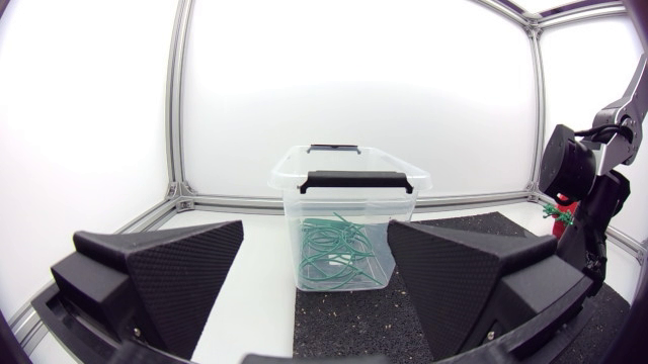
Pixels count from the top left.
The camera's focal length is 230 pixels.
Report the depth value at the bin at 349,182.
23.0 centimetres
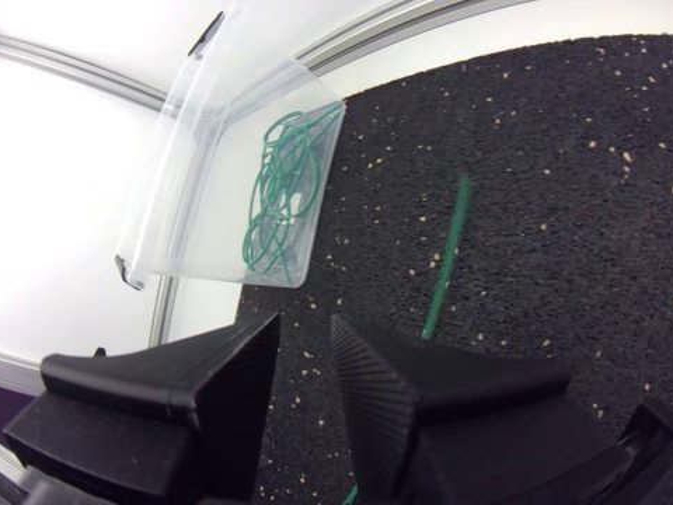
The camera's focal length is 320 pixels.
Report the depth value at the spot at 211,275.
26.4 centimetres
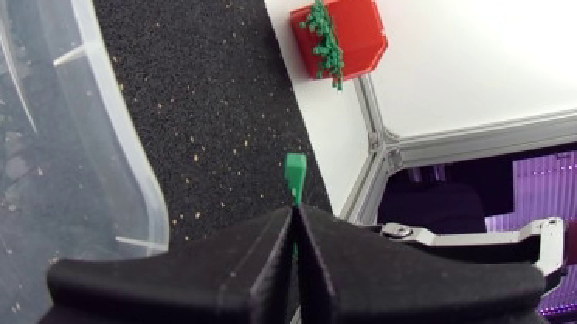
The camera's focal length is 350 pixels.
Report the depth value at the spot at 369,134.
92.1 centimetres
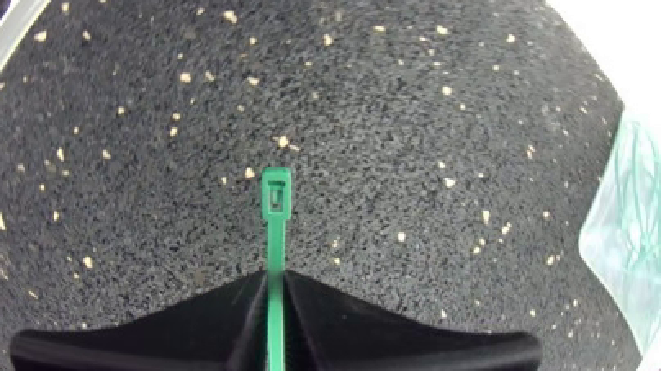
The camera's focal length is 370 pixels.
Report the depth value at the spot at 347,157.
18.3 centimetres
